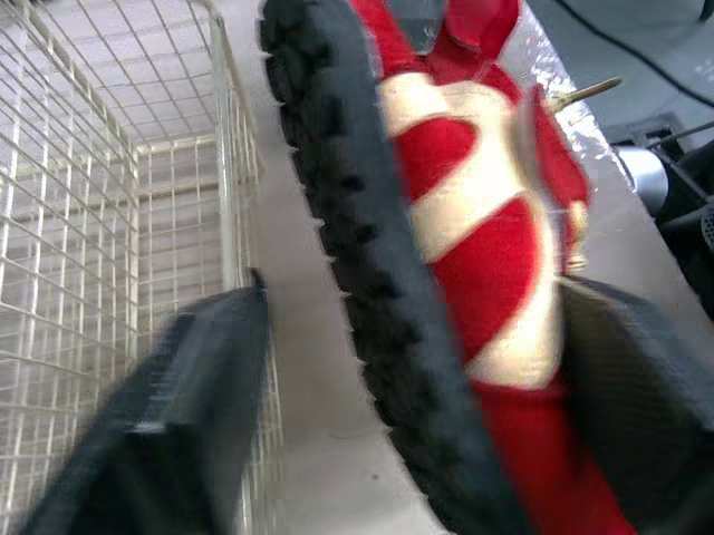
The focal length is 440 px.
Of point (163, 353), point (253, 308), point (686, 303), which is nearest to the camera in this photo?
point (163, 353)

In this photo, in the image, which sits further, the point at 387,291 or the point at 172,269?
the point at 172,269

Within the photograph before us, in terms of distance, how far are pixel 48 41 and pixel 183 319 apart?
17.5 cm

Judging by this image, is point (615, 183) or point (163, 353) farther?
point (615, 183)

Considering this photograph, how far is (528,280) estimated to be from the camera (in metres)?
0.08

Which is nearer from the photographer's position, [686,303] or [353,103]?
[353,103]

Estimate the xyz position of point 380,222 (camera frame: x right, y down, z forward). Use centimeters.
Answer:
(0.4, -0.7, 8.1)

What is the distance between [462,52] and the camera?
104 millimetres

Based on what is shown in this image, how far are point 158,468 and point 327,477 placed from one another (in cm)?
15.8

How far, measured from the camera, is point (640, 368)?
66 mm

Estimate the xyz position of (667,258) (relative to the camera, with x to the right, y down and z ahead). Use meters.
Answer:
(0.167, -0.002, 0.236)

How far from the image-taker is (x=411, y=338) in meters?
0.08

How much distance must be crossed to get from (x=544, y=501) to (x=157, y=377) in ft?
0.22

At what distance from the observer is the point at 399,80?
0.286 ft

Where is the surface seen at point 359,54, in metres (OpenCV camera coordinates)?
(0.000, -0.039, 0.083)

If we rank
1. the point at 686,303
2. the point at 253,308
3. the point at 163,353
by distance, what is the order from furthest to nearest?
the point at 686,303
the point at 253,308
the point at 163,353

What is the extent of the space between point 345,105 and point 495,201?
34 mm

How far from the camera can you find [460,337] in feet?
0.26

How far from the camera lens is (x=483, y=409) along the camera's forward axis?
0.248 feet

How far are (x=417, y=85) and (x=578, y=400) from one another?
6.8 centimetres

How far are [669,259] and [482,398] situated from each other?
0.22 m

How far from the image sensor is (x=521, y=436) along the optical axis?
0.07 metres

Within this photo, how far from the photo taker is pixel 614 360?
0.238ft
